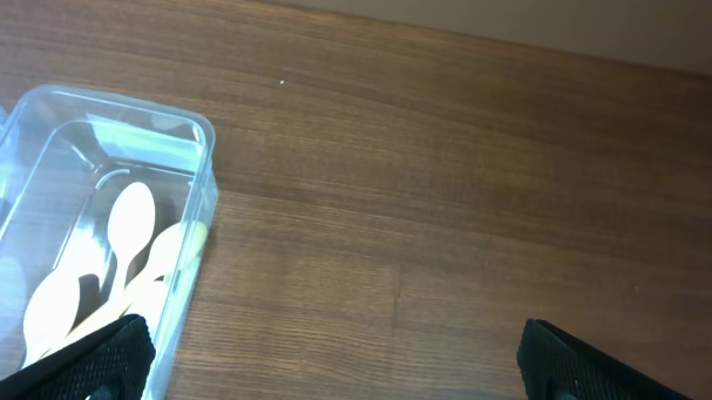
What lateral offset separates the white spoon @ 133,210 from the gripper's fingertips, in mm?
Probably 169 millimeters to the left.
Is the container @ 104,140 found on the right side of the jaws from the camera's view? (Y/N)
N
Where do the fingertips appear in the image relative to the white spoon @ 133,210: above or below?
In the image, the fingertips are below the white spoon @ 133,210.
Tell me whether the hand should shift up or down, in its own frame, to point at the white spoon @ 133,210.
You'd move down.
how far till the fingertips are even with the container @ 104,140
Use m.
Around 0.229 meters forward.
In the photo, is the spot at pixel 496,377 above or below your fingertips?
The spot at pixel 496,377 appears below the fingertips in the photo.
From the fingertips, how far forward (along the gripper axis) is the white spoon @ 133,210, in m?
The white spoon @ 133,210 is 0.208 meters ahead.
